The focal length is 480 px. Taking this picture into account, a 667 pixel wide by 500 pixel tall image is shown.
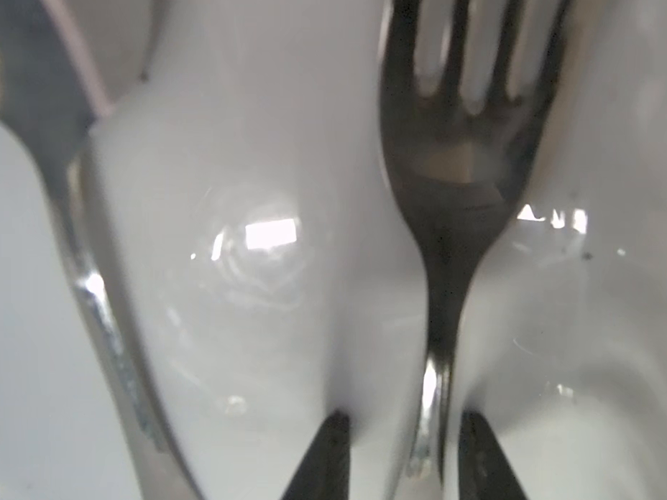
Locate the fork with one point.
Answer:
[457, 141]

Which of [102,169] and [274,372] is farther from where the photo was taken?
[274,372]

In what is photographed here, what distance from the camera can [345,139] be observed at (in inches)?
2.34

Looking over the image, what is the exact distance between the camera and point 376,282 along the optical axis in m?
0.076

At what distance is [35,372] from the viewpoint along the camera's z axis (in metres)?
0.097

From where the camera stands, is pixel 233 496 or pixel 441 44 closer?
pixel 441 44

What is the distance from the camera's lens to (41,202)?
0.230 feet

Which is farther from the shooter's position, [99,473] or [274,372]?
[99,473]

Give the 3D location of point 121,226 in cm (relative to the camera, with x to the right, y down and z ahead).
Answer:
(-2.9, -0.4, 7.2)

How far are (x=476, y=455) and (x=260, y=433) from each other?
4.3 cm

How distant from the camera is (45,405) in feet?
0.338

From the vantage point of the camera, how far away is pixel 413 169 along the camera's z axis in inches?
2.42

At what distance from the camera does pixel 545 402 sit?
3.54 inches

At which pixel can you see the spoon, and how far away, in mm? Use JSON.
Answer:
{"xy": [4, 11], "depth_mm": 52}

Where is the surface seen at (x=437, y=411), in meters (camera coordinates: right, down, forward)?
(0.020, 0.027, 0.093)

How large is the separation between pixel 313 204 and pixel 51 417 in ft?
0.233

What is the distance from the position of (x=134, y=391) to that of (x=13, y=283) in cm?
2.7

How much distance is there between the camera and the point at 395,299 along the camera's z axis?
0.078m

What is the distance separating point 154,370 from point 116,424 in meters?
0.018
